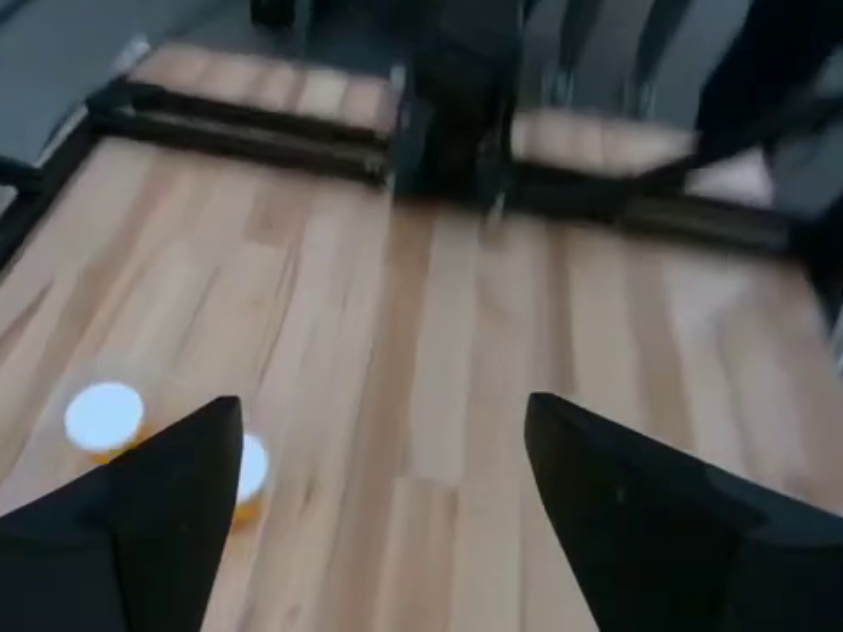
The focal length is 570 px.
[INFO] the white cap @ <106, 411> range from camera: 13.3 inches
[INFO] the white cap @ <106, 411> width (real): 1.8 inches
